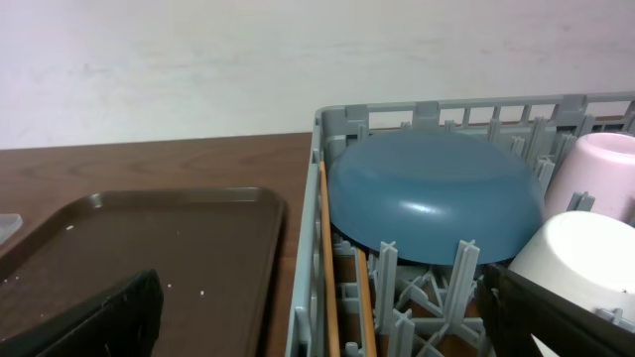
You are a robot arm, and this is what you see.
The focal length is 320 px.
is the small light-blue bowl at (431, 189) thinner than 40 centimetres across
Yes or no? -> yes
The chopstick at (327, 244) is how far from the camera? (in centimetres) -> 26.0 centimetres
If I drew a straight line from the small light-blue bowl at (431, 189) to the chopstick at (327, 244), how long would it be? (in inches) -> 3.6 inches
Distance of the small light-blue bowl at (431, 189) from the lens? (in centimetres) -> 24.2 centimetres
